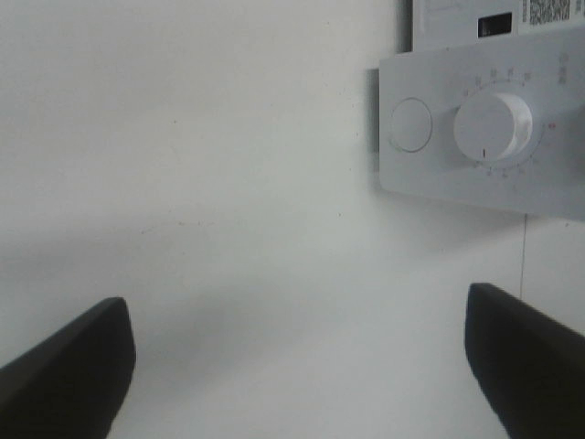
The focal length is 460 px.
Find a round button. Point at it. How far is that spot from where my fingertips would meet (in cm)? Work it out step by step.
Where the fingertips would meet: at (294, 322), depth ≈ 12.0 cm
Round button: at (411, 123), depth ≈ 30.6 cm
Forward = object depth - fingertip depth = 30.6 - 12.0 = 18.6 cm
Right of the fingertips ≈ 7.9 cm
Down from the fingertips ≈ -8.4 cm
Straight-line distance = √(forward² + right² + down²) = √(18.6² + 7.9² + (-8.4)²) = 21.9 cm
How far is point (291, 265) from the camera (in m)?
0.319
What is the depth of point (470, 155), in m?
0.256
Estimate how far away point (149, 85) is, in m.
0.243
